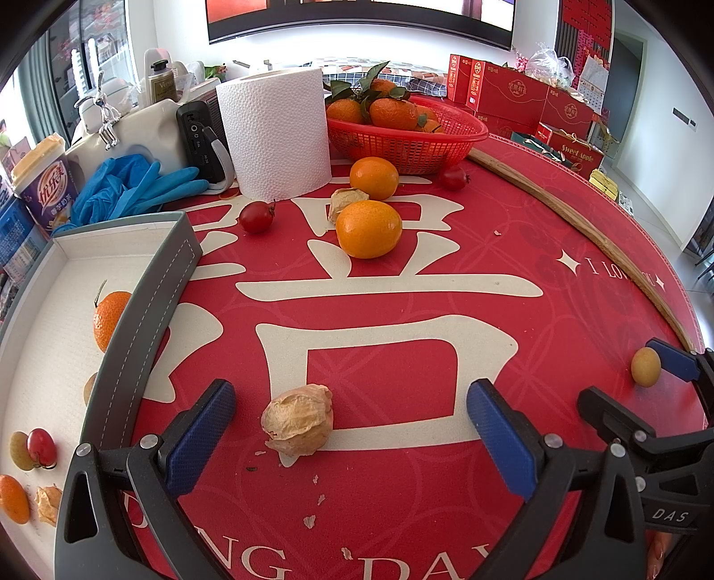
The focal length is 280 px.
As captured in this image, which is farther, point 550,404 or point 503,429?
point 550,404

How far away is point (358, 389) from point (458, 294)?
77 millimetres

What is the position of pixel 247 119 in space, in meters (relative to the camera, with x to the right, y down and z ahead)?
(-0.068, -0.123, 0.143)

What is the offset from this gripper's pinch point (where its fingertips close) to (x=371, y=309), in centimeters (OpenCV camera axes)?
(1.1, -3.2, 0.9)

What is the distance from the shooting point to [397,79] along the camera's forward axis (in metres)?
1.054

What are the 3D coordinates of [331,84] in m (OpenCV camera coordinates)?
(-0.017, -0.200, 0.191)

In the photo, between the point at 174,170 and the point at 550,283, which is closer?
the point at 550,283

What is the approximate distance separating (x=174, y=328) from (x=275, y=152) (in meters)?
0.135

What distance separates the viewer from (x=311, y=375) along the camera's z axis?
119 mm

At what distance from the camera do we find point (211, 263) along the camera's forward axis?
0.161 metres

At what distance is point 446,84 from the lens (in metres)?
1.078

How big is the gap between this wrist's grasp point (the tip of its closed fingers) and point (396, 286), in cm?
5.4

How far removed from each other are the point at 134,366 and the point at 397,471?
130 millimetres

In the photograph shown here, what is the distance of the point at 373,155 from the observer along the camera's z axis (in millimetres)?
201

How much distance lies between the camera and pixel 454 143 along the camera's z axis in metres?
0.179

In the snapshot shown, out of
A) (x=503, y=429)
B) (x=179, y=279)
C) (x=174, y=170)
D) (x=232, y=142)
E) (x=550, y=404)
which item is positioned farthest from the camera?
(x=174, y=170)

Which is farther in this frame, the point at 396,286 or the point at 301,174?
the point at 301,174

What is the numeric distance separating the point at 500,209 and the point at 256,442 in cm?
23.9

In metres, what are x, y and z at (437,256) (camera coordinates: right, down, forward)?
(0.054, -0.030, 0.163)

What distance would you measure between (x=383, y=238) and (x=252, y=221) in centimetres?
8.7

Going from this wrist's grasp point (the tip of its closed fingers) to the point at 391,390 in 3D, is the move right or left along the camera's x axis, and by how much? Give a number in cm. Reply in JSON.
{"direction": "right", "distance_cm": 1.8}

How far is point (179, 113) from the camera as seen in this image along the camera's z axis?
0.159 meters

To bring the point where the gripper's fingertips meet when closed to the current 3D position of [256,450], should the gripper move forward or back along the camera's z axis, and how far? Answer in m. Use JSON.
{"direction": "back", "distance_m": 0.032}

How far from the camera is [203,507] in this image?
0.080 m

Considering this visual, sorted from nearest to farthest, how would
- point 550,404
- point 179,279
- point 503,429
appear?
point 503,429
point 550,404
point 179,279

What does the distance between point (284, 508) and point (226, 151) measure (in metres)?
0.247

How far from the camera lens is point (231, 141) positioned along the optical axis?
163 millimetres
